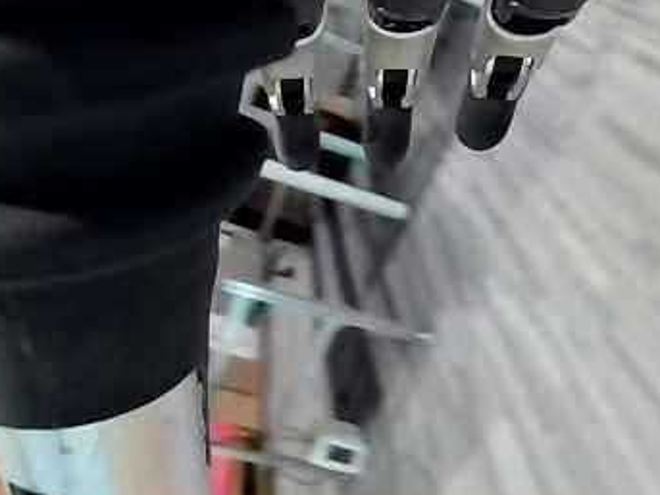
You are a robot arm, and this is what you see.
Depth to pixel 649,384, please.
It's roughly 89.1 centimetres from the lens.
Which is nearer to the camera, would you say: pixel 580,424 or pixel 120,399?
Pixel 120,399 sits closer.
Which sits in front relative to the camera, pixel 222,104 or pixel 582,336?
Going with pixel 222,104.
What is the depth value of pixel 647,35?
112.3 centimetres.
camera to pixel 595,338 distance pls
Maybe 101.7 centimetres.
